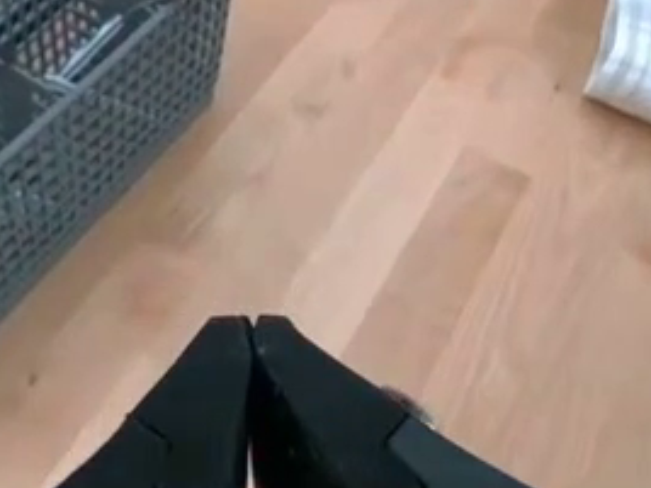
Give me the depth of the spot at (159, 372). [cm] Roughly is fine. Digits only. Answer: 43
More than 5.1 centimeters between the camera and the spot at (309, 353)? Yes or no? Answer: yes
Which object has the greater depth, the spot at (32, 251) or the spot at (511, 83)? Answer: spot at (511, 83)
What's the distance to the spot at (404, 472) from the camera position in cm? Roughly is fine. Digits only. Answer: 7
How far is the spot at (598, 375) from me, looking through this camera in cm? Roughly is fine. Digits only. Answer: 49
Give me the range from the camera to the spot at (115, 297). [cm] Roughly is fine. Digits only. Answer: 45
